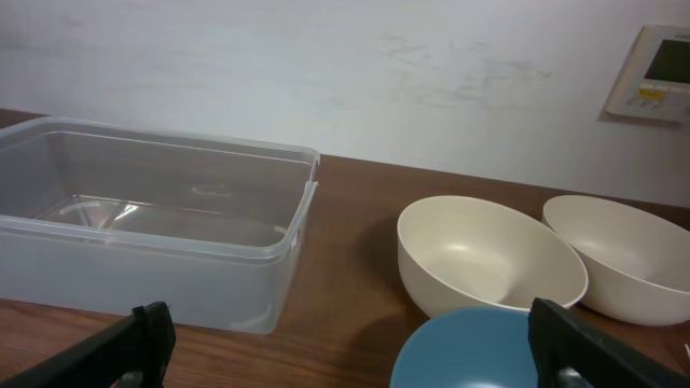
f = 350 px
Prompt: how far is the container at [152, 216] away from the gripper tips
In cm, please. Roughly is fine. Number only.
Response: 39

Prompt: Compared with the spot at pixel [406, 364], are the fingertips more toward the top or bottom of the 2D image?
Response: top

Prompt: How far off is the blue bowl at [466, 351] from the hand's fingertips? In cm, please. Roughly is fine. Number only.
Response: 21

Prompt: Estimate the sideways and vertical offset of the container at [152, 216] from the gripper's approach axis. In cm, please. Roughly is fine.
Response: left: 23 and down: 13

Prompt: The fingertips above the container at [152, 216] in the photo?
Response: no

